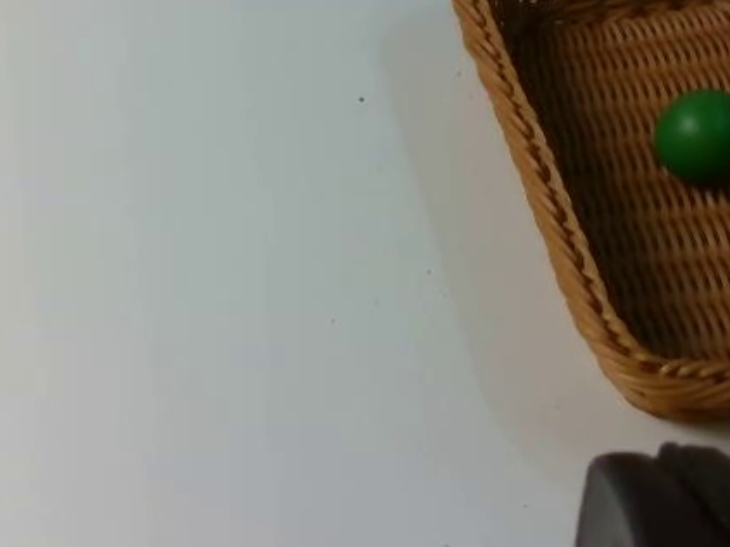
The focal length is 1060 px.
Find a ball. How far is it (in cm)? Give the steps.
Location: (706, 135)
Endpoints: (704, 90), (704, 183)
Apparent size = 183 − 90 = 93 px
Actual size ≈ 4.3 cm
Distance = focal length × actual size ÷ apparent size = 1060 × 4.3 ÷ 93 = 49.0 cm
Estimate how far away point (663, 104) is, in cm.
55.0
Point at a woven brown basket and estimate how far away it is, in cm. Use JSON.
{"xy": [518, 116], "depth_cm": 47.5}
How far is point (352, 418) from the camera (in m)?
0.44
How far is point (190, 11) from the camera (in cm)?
63.5
